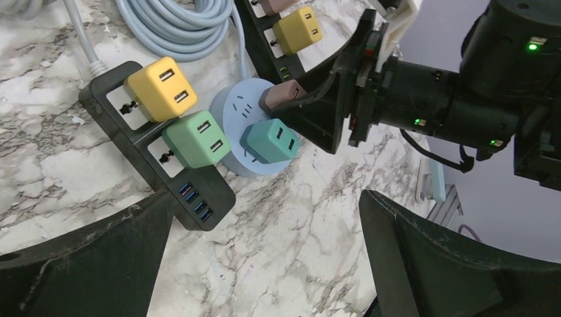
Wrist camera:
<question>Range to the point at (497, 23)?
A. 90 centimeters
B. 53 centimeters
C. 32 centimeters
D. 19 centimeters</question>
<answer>D</answer>
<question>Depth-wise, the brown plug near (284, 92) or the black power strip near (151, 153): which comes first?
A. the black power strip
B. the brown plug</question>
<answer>A</answer>
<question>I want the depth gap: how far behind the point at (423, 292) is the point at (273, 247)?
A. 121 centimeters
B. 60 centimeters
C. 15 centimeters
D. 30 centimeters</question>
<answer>D</answer>
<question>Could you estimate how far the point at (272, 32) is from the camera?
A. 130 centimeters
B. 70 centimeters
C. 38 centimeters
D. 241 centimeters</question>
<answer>C</answer>
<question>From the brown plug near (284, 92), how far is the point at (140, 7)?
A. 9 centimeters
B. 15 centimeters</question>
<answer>B</answer>
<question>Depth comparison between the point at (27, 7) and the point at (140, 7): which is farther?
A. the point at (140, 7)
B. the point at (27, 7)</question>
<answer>A</answer>
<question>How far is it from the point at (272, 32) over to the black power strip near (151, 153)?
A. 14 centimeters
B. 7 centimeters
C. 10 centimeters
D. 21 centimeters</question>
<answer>D</answer>
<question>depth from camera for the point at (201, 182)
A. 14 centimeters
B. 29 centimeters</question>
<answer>B</answer>
